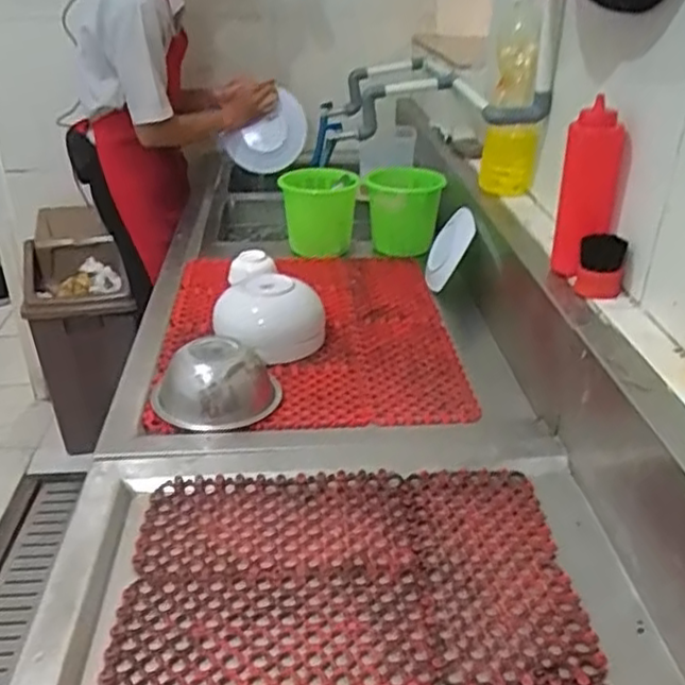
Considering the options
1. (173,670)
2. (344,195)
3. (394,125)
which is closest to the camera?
(173,670)

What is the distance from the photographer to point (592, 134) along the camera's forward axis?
90.9 centimetres

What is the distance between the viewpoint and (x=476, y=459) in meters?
0.866

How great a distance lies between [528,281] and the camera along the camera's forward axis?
1.135 m

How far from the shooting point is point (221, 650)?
635 mm

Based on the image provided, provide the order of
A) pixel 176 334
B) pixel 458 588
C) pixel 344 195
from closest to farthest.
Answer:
pixel 458 588
pixel 176 334
pixel 344 195

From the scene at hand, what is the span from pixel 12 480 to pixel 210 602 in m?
1.995

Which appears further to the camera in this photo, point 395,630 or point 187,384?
point 187,384

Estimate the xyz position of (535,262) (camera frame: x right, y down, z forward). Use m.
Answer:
(0.280, -0.115, 1.078)

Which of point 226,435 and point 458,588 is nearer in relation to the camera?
point 458,588

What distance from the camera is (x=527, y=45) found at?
122.6 cm

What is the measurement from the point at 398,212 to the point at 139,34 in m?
0.619

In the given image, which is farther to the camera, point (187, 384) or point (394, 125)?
point (394, 125)

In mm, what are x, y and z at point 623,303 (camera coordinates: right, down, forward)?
(343, -47, 902)

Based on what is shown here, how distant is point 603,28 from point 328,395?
66.4 centimetres

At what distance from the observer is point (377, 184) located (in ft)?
4.829

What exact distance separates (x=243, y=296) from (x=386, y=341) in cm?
23.6

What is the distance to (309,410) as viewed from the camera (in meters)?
0.993

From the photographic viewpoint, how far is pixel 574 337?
837 mm

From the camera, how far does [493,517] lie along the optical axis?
31.12 inches

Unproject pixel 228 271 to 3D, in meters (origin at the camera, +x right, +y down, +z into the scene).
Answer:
(-0.210, -0.130, 1.366)

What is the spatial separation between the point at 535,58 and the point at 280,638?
100.0 cm

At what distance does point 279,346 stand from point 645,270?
514 mm
